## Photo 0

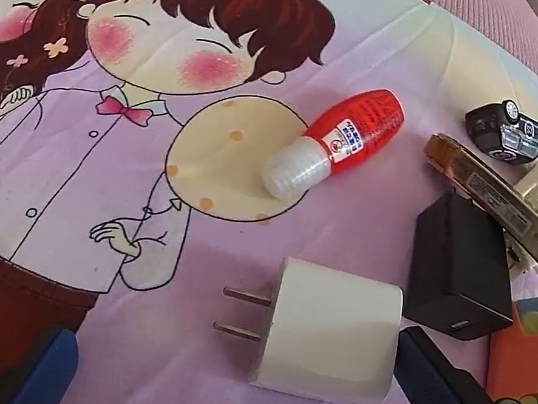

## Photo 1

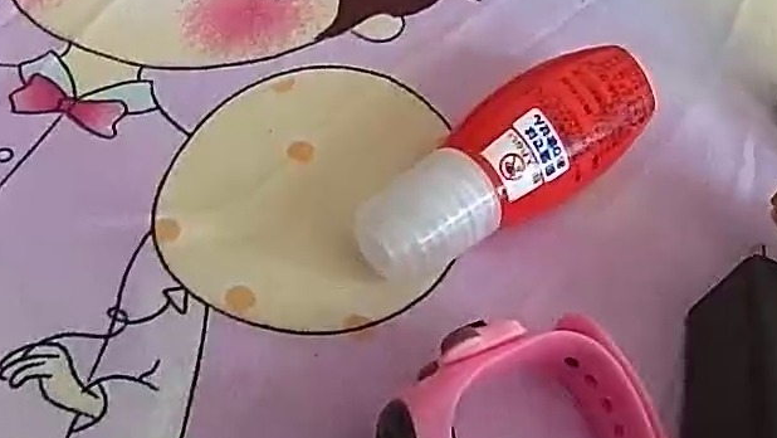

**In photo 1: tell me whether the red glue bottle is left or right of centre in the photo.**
right

